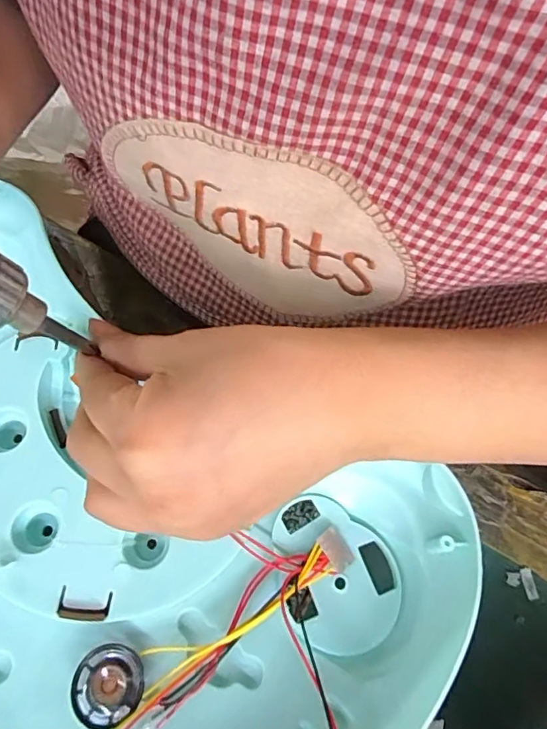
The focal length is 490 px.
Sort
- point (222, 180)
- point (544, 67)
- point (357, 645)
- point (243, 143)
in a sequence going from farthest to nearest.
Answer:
point (357, 645) → point (222, 180) → point (243, 143) → point (544, 67)

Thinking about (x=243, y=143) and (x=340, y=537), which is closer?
(x=243, y=143)

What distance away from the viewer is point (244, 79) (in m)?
0.138

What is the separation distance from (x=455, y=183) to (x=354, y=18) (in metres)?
0.051

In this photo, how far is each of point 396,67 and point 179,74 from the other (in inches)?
2.55

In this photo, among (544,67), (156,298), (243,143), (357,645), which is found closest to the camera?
(544,67)

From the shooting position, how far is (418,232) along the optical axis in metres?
0.158

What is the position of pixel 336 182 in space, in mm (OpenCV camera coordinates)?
(21, -60, 160)

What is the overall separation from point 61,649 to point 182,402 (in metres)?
0.136

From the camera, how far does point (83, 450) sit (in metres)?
0.171

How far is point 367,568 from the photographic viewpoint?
231mm

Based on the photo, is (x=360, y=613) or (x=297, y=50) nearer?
(x=297, y=50)

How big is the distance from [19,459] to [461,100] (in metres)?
0.233

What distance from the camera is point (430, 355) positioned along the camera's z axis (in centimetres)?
16.3

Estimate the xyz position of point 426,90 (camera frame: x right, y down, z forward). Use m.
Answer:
(0.040, -0.072, 0.128)

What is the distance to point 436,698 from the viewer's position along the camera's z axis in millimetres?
186

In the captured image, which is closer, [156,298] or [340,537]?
[340,537]

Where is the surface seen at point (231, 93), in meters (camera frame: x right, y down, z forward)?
(-0.013, -0.081, 0.143)

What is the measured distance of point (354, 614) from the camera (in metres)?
0.223

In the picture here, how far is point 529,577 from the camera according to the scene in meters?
0.279

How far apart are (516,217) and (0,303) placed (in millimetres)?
155

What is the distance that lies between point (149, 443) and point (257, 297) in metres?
0.110

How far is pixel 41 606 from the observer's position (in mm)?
214
